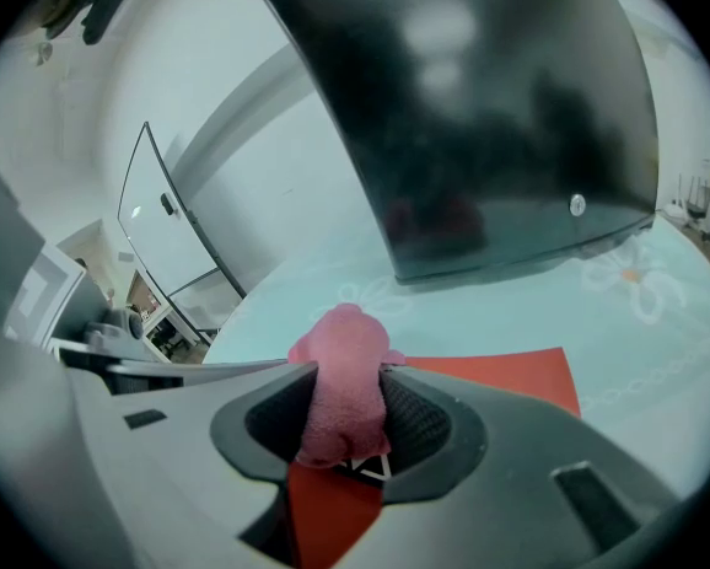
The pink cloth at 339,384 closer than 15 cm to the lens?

Yes

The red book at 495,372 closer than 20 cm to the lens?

Yes

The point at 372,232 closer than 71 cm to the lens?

Yes

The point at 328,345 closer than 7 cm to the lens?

No

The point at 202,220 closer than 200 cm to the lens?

Yes

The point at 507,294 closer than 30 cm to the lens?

Yes

